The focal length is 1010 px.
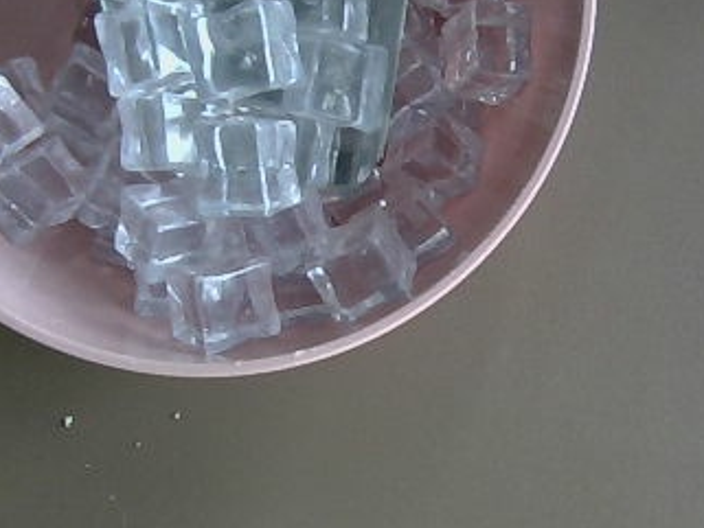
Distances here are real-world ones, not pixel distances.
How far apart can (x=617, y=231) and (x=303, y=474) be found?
5.24 inches

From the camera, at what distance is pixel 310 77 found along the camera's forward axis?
261mm

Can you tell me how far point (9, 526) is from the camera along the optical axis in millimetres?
341

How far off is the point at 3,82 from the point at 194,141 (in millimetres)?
62

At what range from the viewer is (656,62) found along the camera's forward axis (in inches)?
13.41

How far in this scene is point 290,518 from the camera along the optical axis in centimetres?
33.6

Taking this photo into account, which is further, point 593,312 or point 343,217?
point 593,312

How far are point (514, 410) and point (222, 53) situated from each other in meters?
0.15

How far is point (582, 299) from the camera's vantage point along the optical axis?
0.34 meters

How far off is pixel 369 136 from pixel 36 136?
9.4cm

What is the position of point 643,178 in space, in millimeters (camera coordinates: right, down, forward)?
(98, -29, 338)

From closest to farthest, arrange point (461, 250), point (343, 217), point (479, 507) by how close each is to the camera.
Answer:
point (461, 250)
point (343, 217)
point (479, 507)

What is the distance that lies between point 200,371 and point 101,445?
105 mm

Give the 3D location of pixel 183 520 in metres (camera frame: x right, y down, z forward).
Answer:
(-0.056, 0.086, 0.338)

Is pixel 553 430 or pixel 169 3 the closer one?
pixel 169 3

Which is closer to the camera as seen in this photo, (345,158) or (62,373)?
(345,158)

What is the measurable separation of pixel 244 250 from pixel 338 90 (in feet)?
0.16

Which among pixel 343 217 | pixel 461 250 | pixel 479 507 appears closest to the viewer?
pixel 461 250

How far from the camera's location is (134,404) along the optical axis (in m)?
0.34

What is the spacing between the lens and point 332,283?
272 mm

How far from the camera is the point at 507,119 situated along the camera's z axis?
295mm

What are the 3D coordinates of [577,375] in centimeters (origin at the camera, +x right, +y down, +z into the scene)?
(7.6, 3.7, 33.4)

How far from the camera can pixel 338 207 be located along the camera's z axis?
0.29 meters
